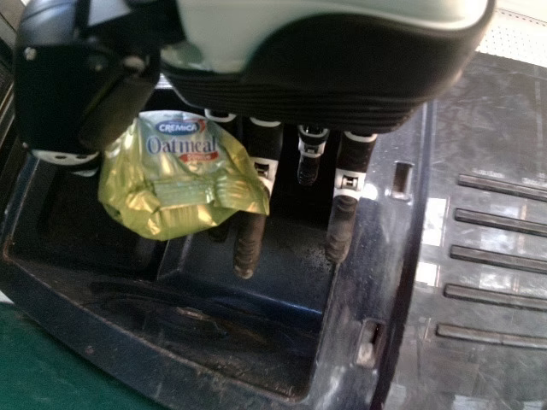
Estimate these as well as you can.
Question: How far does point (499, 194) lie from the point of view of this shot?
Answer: 12.6 cm.

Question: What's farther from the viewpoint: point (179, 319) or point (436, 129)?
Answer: Point (179, 319).

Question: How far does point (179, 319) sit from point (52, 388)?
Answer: 14.2 cm.

